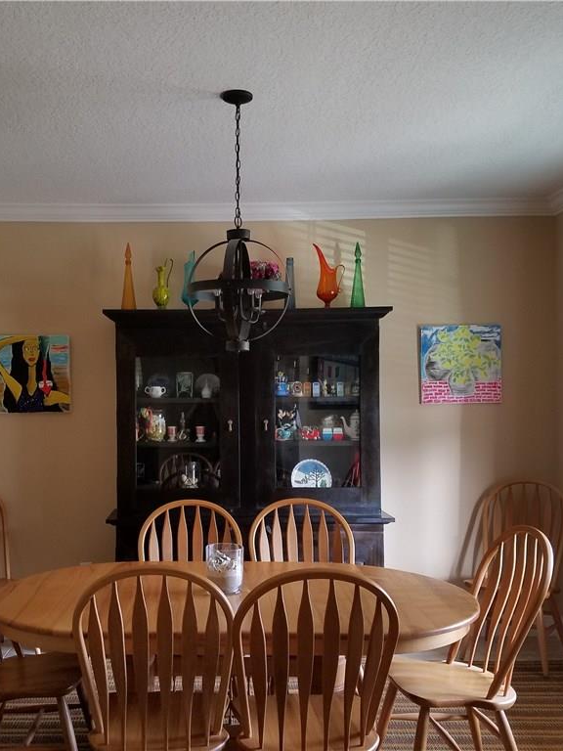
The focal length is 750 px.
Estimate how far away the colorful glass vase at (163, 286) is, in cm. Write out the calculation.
Edges: (166, 259), (160, 308)
Actual span ≈ 29.8 cm
Span in pixels = √((166 − 160)² + (308 − 259)²) = 49 px
Distance = focal length × actual span / span in pixels = 750 × 29.8 / 49 = 456.1 cm
